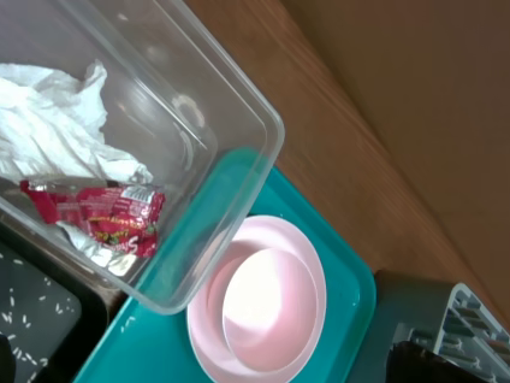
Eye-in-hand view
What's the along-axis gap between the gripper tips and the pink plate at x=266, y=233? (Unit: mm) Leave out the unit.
304

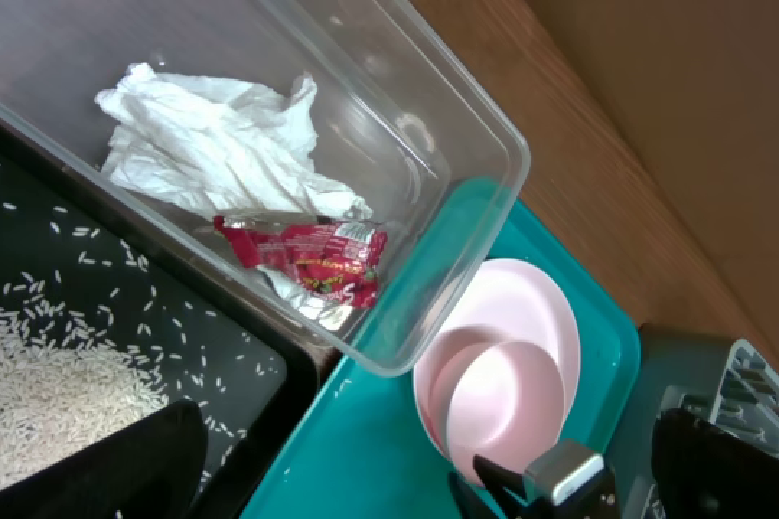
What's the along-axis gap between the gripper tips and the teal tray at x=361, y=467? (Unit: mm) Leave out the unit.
182

